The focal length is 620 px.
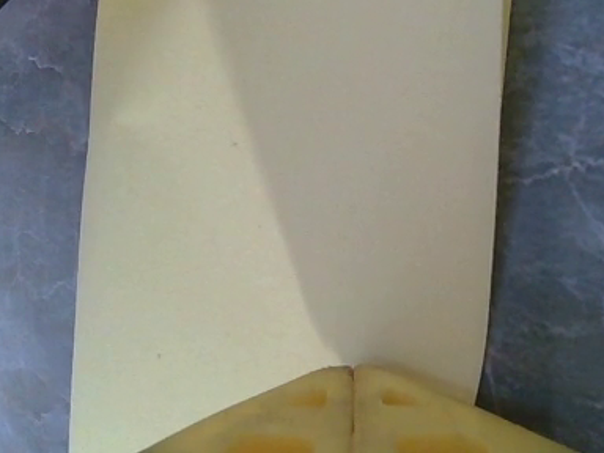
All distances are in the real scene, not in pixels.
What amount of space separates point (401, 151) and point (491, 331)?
0.027 m

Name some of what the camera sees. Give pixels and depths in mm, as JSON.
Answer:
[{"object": "paper", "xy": [305, 110], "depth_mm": 96}]

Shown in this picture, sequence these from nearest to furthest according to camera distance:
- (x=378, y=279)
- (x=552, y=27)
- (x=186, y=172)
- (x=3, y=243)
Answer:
(x=552, y=27) → (x=378, y=279) → (x=186, y=172) → (x=3, y=243)

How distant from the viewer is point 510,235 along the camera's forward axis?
75mm

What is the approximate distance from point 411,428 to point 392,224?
0.028 meters

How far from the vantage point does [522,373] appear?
77 mm

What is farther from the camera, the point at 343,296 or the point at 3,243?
the point at 3,243

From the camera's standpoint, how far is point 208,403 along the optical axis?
5.08 inches

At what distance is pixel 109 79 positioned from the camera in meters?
0.144

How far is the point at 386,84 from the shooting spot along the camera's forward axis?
0.084 meters

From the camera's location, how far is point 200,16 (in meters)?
0.112

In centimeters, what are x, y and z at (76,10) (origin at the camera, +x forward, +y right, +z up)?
(15.6, -5.7, 5.5)

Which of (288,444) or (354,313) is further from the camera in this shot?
(354,313)

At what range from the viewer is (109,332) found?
0.160 meters

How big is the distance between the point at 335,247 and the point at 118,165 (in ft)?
0.229

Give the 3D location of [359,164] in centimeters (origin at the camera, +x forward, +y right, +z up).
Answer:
(9.0, 0.9, 0.9)

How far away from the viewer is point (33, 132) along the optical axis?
0.187 m

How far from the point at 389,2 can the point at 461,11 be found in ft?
0.037
